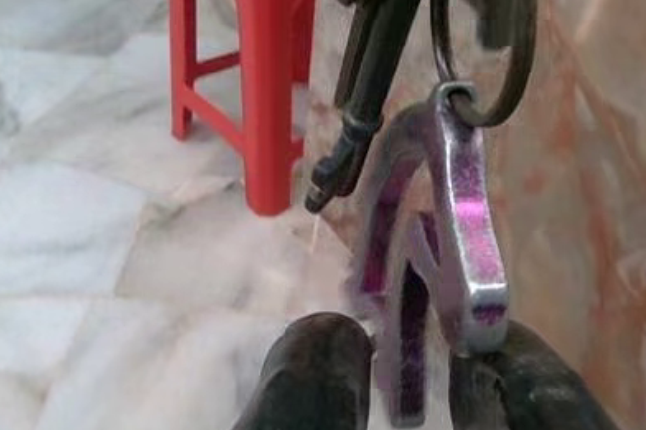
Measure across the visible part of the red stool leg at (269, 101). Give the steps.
Physical size ~ 7.6 cm
Edge pixels: (243, 102), (291, 101)
Apparent size = sqrt((291 - 243)**2 + (102 - 101)**2) = 48 px
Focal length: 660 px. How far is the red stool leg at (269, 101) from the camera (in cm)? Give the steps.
Distance = focal length * physical size / apparent size = 660 * 7.6 / 48 = 104.5 cm
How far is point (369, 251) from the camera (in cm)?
13.1
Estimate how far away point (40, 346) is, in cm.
97.2
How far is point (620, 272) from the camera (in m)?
0.498
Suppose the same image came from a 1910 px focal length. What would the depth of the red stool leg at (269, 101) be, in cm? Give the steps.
Distance = focal length * physical size / apparent size = 1910 * 7.6 / 48 = 302.4 cm
